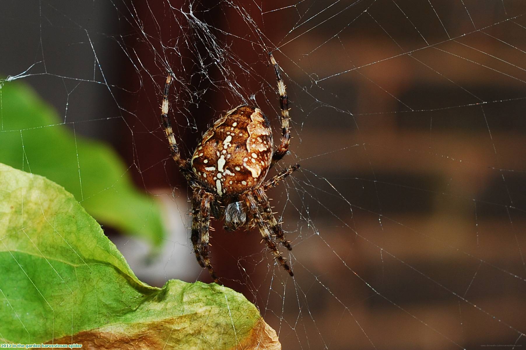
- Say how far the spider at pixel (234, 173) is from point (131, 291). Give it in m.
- 0.028 metres or so.
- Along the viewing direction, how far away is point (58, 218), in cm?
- 3.6 centimetres.
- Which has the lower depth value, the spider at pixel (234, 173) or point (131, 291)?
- Pretty sure it's point (131, 291).
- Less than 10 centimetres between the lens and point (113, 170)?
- Yes.
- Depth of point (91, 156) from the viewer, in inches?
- 2.3 inches, roughly.
